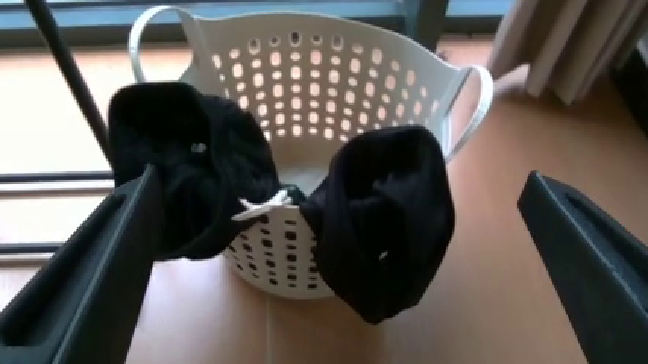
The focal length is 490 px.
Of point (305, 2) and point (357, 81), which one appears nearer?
point (357, 81)

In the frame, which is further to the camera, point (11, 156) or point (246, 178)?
point (11, 156)

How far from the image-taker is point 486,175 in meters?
0.98

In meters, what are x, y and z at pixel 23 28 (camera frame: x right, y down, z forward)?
(-0.680, -0.349, 1.110)

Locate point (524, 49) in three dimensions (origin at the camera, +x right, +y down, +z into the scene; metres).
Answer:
(0.416, -0.275, 1.059)

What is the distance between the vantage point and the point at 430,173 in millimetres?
537

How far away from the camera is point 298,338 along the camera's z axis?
2.480 feet

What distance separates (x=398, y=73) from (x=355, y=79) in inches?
3.25

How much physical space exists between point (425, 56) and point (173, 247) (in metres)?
0.44

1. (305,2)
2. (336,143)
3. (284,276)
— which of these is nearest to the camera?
(284,276)

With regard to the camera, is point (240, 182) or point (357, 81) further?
point (357, 81)

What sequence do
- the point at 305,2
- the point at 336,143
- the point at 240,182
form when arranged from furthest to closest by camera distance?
the point at 305,2 → the point at 336,143 → the point at 240,182

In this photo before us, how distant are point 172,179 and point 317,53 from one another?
0.38m

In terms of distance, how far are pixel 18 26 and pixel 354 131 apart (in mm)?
815

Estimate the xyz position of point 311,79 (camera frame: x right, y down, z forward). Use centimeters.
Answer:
(-2.1, -17.5, 86.2)

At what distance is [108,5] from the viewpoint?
3.777ft

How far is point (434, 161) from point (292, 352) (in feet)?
1.27

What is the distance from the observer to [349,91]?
33.76 inches

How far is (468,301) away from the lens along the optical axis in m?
0.81

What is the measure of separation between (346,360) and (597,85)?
2.787 ft

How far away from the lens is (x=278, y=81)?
861mm

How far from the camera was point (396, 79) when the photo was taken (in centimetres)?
79.2

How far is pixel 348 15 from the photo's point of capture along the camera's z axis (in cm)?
116.2
